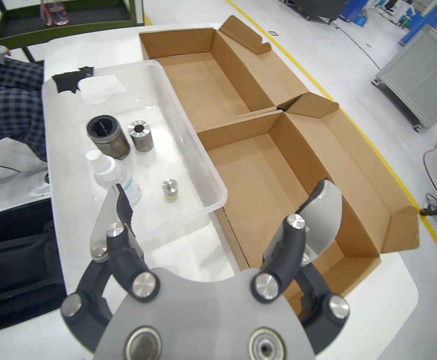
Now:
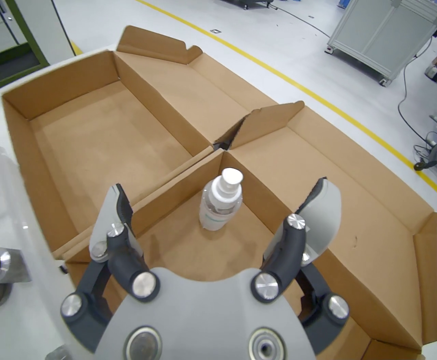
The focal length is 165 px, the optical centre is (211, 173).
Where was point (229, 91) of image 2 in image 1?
[285, 84]
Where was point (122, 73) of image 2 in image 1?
[215, 47]
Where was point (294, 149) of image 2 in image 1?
[323, 132]
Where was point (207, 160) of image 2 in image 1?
[270, 113]
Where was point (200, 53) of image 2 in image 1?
[269, 49]
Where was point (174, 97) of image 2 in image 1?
[256, 72]
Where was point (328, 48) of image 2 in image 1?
[375, 80]
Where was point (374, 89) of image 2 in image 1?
[406, 131]
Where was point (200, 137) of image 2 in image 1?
[268, 100]
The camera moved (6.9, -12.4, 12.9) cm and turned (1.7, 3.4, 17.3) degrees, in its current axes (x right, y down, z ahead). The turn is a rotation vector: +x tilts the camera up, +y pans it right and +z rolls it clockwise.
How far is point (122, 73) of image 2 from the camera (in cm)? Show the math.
In image 1: (215, 47)
Lens distortion: too large to triangulate
Estimated depth ≈ 34.5 cm
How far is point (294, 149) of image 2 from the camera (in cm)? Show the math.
In image 1: (323, 132)
Lens distortion: too large to triangulate
Estimated depth ≈ 28.4 cm
